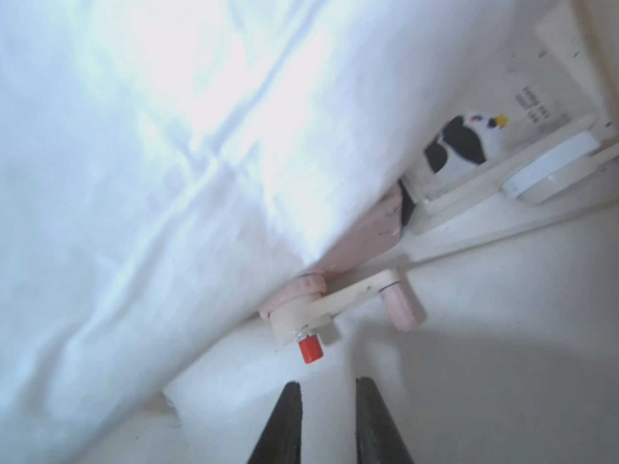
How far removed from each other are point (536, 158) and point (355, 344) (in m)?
0.11

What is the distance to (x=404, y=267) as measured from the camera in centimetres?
14.6

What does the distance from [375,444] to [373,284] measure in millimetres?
65

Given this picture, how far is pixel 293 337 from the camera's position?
0.401 feet

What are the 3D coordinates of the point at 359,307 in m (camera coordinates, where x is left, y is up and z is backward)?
(-0.025, -0.037, -0.146)

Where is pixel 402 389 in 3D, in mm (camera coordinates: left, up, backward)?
(-43, -68, -131)

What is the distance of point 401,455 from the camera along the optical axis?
0.07 meters

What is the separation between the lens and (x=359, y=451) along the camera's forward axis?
0.291 ft

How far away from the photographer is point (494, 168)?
12.2 centimetres

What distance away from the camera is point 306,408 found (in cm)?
13.5

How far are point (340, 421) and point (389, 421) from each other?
67mm

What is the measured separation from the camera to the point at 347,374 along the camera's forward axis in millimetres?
137

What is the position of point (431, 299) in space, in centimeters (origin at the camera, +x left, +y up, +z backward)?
(-5.9, -3.1, -14.0)

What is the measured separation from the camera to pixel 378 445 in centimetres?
6.8

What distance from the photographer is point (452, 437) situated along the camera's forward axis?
122mm
